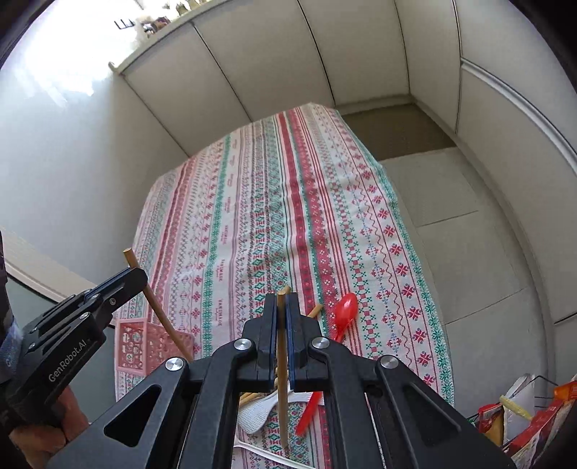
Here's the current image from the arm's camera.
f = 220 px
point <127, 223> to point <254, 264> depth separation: 312 mm
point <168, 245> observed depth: 439 mm
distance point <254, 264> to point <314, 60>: 878 mm
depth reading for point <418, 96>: 711 mm
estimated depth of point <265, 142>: 485 mm
